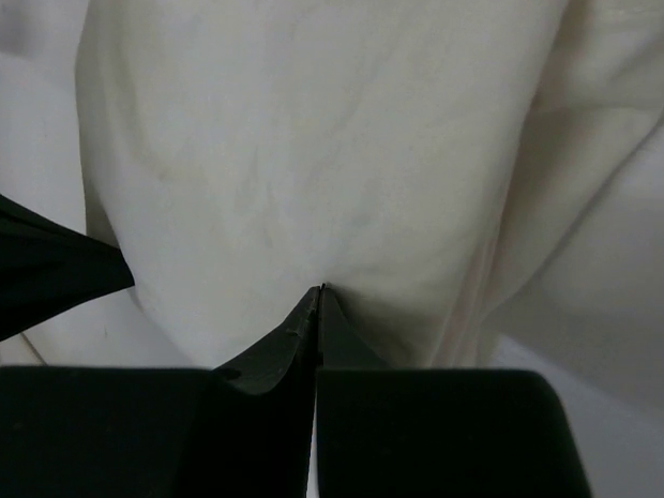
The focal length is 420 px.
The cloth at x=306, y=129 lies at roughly 5.1 inches from the camera.
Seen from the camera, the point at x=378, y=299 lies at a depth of 5.0 inches.
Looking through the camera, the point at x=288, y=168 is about 5.4 inches away.
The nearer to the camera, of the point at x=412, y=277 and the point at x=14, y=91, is the point at x=412, y=277.
